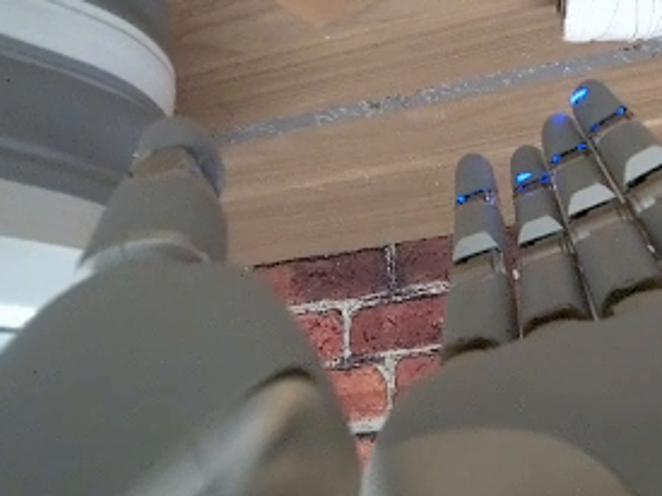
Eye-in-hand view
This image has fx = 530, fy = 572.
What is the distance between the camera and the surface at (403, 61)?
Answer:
approximately 36.3 centimeters
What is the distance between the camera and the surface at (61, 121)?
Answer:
approximately 21.3 centimeters
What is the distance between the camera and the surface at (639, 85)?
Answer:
approximately 36.0 centimeters
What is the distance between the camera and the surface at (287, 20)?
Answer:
approximately 33.8 centimeters
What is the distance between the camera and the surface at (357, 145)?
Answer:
approximately 46.5 centimeters
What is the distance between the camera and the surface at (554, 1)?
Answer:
approximately 29.9 centimeters
